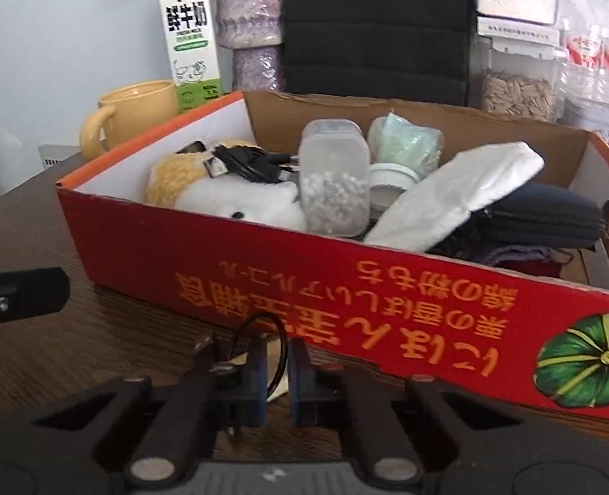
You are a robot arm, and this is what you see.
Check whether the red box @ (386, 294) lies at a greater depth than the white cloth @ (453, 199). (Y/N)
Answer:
N
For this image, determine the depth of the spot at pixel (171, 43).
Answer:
53.2 centimeters
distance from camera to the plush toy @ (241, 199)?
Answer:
22.5 centimeters
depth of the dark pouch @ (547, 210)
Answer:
16.3 centimeters
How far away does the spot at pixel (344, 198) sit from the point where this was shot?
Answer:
24.0 centimeters
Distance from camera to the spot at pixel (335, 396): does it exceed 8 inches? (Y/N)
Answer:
N
